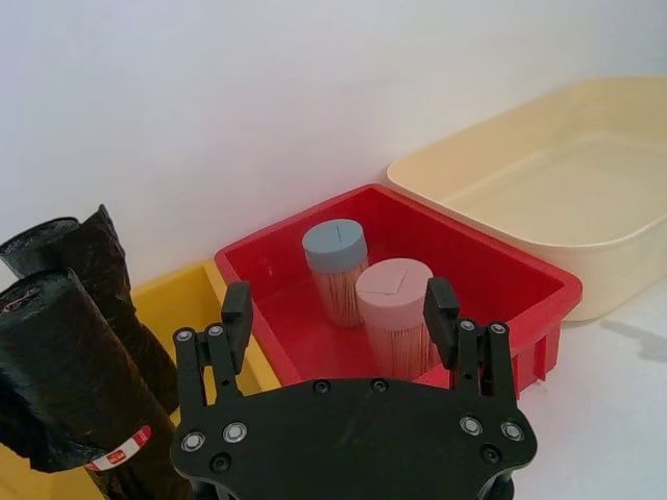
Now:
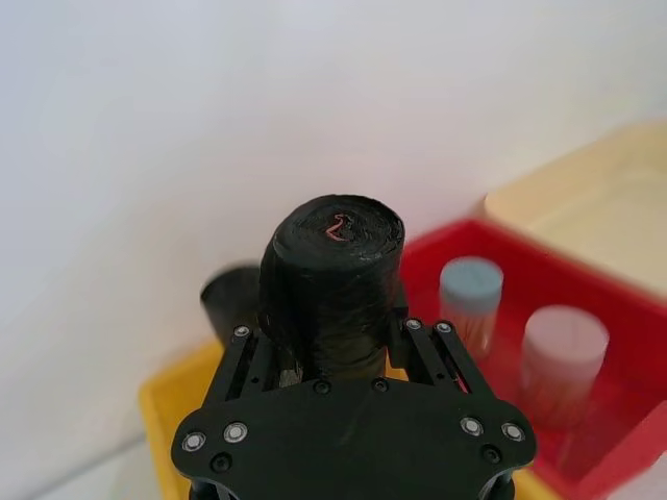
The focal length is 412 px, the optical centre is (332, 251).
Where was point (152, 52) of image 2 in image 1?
out of view
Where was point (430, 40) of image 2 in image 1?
[283, 57]
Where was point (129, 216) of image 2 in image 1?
out of view
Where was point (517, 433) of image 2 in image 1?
on the gripper
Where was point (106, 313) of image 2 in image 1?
out of view
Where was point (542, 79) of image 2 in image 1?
[429, 86]
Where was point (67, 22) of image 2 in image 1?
out of view
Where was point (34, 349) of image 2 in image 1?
out of view
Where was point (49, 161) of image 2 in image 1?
out of view
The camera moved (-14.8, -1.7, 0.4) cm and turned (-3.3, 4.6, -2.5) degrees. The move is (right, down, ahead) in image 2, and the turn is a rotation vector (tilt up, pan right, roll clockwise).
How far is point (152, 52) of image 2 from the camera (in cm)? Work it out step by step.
In image 1: out of view, so can't triangulate
Depth by eye ~ 24.7 cm
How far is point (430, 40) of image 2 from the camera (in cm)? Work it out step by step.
In image 1: (283, 57)
Lens distortion: small
Corrected for the turn = (283, 57) rotated by (3.3, -4.6, 2.5) degrees = (257, 22)
Shift in x = 257 - 430 = -173 px
Pixels from centre = 257 - 332 = -75 px
Depth = (focal length * move right - pixels from centre * move ahead) / shift = (412 * (-14.8) - (-75) * 0.4) / (-173) = (-6097.6 - (-30)) / (-173) = -6067.6 / (-173) = 35.1 cm
